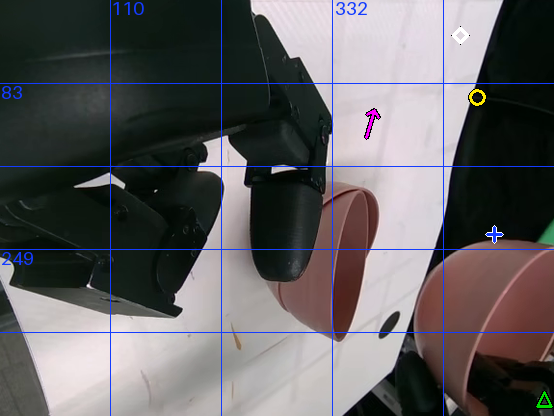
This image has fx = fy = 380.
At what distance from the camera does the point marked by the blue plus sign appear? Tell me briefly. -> Roughly 86.9 cm from the viewpoint.
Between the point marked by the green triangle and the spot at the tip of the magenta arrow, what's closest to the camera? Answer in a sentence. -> The nearer one is the point marked by the green triangle.
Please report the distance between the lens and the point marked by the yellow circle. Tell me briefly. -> Maybe 79.6 cm.
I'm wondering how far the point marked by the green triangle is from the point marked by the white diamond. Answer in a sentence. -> My estimate is 36.3 cm.
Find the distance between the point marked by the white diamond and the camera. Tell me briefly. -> Roughly 40.9 cm from the viewpoint.
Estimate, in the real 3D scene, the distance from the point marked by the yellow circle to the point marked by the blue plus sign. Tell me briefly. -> Best guess: 31.1 cm.
